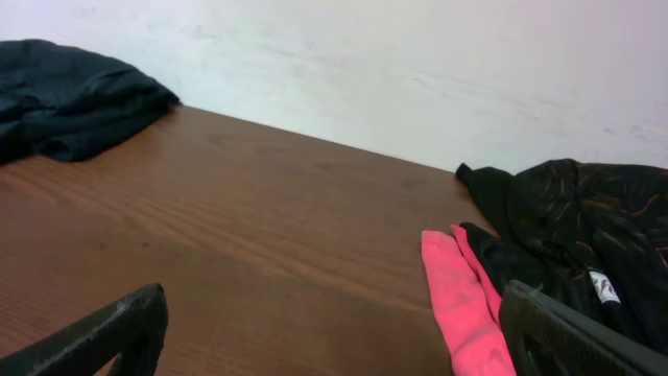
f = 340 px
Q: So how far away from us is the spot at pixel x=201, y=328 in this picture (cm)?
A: 27.0 centimeters.
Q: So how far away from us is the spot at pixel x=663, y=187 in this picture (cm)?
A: 47.8 centimeters.
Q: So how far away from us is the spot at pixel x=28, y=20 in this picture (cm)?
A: 68.3 centimeters.
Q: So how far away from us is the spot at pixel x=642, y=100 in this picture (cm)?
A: 48.2 centimeters.
